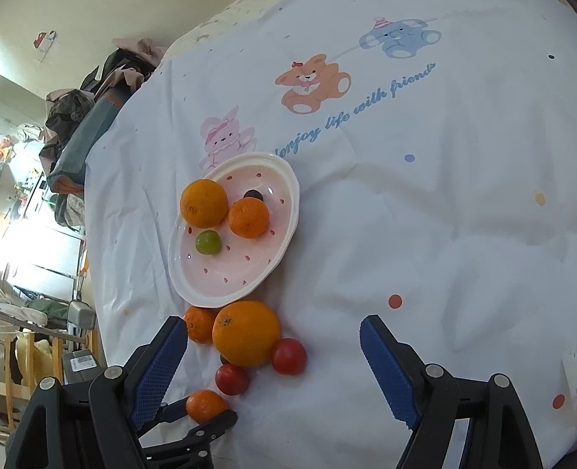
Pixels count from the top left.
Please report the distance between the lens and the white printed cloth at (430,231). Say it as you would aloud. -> nineteen centimetres
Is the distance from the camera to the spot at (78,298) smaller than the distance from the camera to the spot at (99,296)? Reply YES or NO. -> NO
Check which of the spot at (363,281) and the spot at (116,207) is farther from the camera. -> the spot at (116,207)
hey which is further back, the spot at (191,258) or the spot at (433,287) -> the spot at (191,258)
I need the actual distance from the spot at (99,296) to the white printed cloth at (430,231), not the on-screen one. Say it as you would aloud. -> fifty-five centimetres
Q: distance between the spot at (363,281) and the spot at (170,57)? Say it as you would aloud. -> ninety-three centimetres
